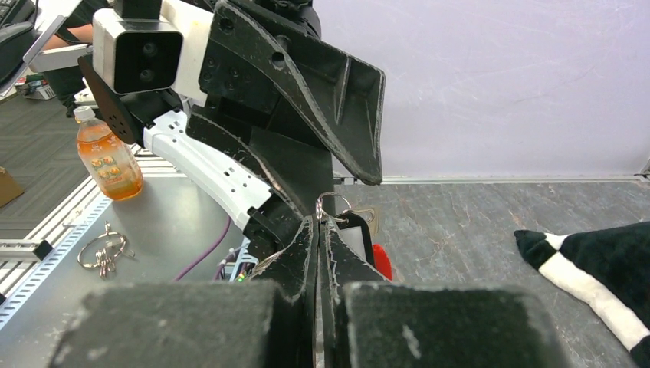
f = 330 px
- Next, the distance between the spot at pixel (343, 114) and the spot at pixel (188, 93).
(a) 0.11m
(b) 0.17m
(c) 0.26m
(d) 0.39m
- (a) 0.11m
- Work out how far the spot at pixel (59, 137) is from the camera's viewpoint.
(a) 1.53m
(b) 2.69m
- (b) 2.69m
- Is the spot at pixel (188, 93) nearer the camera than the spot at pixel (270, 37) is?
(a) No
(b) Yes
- (a) No
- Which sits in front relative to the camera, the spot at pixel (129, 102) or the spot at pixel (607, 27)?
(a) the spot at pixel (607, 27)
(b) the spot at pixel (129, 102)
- (b) the spot at pixel (129, 102)
